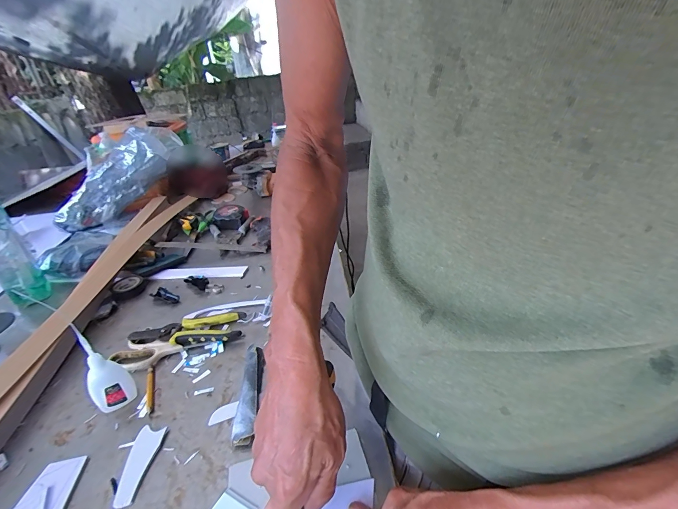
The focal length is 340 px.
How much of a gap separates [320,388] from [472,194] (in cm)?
18.5

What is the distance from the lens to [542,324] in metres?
0.18

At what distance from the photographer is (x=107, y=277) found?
63.9 centimetres

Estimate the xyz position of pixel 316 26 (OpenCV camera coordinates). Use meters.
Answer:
(-0.017, -0.174, 0.260)

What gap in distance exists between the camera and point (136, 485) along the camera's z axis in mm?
347

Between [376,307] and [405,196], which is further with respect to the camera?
[376,307]

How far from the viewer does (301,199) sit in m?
0.34

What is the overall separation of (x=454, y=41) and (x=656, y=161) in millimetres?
92

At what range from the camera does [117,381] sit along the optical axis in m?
0.43

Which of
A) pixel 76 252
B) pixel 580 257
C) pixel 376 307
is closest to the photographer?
pixel 580 257

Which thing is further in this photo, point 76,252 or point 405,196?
point 76,252

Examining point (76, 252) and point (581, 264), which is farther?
point (76, 252)

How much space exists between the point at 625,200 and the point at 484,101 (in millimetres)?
69

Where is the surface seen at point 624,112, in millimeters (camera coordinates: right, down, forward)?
(102, -51, 122)

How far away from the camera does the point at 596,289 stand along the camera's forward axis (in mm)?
166

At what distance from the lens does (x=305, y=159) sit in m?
0.35

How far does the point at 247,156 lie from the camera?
141.5 centimetres

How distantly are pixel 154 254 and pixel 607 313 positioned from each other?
797 mm

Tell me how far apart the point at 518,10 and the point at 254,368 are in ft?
1.44

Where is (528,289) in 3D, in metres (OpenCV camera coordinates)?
(0.103, 0.019, 0.185)

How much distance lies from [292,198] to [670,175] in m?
0.27

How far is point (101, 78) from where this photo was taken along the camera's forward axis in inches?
86.65

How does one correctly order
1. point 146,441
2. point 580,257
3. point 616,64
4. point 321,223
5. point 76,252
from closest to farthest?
point 616,64, point 580,257, point 321,223, point 146,441, point 76,252
